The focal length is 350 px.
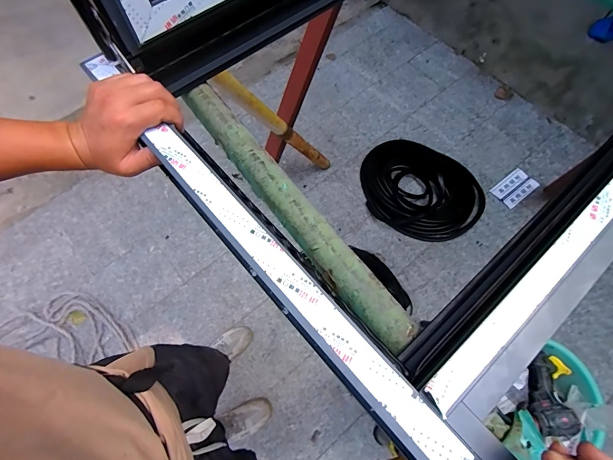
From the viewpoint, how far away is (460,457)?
0.935 ft

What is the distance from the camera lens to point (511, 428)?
35.8 cm

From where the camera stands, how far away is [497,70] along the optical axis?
2097 mm

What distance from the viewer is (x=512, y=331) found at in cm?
32.5

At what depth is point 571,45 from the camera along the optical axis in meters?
2.15

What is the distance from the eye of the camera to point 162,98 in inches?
16.56

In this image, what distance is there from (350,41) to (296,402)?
2.05 meters

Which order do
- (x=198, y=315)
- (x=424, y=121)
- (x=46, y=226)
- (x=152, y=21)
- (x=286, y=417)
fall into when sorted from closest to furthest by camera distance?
1. (x=152, y=21)
2. (x=286, y=417)
3. (x=198, y=315)
4. (x=46, y=226)
5. (x=424, y=121)

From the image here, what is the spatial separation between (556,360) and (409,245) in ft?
2.58

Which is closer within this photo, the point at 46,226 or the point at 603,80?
the point at 46,226

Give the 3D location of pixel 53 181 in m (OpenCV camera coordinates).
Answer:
(-1.368, -0.263, 1.870)

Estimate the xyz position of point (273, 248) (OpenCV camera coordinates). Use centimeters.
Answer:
(-3.4, 2.0, 36.1)

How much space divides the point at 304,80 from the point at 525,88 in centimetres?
153.6

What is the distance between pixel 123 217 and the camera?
171.0 cm

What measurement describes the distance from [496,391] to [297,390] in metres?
1.23

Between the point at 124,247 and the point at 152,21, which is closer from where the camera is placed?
the point at 152,21

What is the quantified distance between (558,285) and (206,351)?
32.59 inches

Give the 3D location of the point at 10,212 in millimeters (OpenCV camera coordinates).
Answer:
(-1486, -89, 1739)

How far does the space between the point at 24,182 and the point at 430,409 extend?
2.22 metres

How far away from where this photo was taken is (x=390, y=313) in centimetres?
40.7

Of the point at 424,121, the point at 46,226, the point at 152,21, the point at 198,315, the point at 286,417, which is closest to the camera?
the point at 152,21

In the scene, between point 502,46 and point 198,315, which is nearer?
point 198,315

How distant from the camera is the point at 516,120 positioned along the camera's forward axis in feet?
6.49
